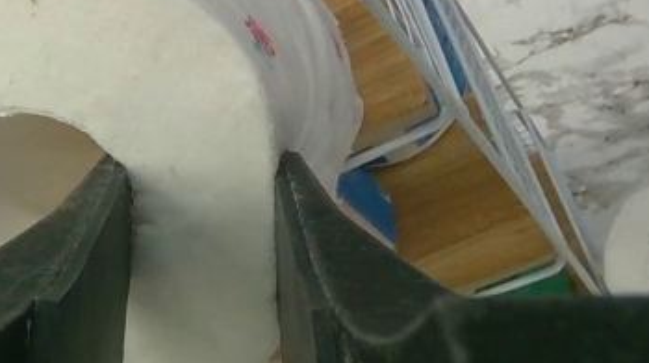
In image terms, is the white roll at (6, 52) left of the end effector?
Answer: yes
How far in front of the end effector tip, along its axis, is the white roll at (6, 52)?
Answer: 0.009 m
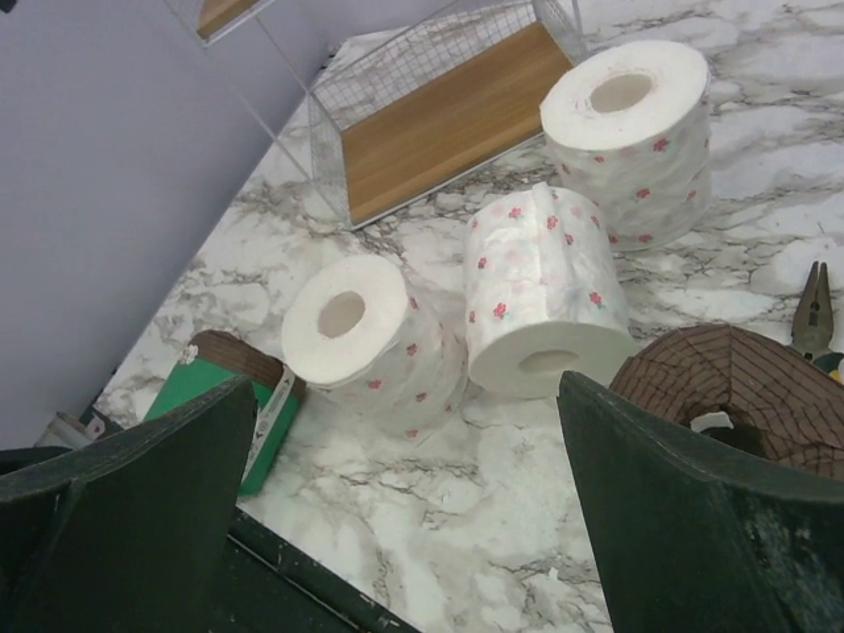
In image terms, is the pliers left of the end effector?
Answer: no
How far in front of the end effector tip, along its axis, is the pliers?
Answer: 0.125 m
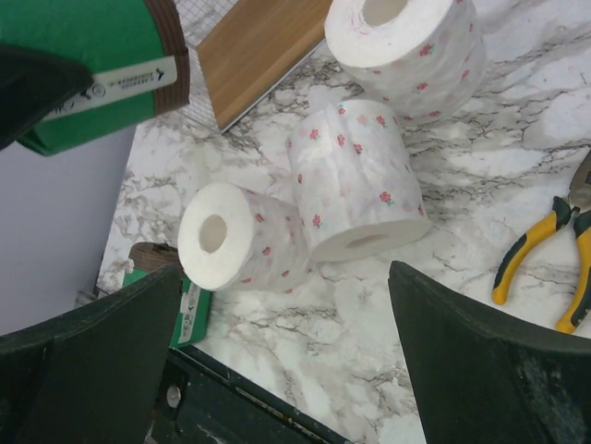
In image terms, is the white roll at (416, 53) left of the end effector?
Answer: no
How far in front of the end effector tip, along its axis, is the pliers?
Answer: 0.104 m
